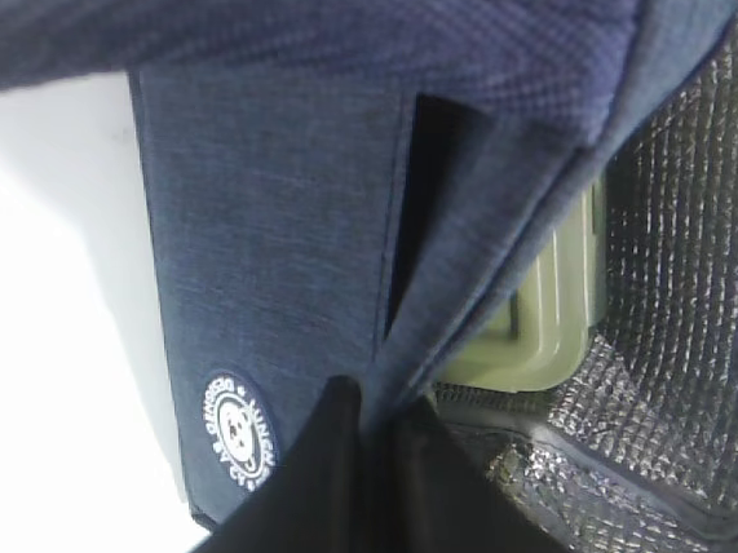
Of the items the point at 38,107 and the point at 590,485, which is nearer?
the point at 38,107

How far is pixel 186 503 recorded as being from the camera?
0.25 m

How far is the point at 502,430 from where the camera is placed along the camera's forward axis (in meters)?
0.28

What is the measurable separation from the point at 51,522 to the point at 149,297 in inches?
3.17

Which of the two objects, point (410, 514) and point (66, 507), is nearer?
point (410, 514)

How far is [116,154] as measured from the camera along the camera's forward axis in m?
0.20

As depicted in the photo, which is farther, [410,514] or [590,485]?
[590,485]

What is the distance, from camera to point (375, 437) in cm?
10.0

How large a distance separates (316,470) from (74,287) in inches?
5.90

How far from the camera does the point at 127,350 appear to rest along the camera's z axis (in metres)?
0.22

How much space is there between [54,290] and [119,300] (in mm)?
21

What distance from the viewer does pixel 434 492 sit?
0.263ft

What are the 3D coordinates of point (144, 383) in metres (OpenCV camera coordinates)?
(-0.080, 0.038, 0.228)

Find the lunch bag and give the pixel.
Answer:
(269,226)

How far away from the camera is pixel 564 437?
0.27 m

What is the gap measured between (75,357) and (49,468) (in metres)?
0.04

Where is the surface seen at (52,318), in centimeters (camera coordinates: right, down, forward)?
(-10.0, 1.3, 20.2)

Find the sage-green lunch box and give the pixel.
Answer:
(543, 331)

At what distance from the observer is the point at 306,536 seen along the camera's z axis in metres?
0.07
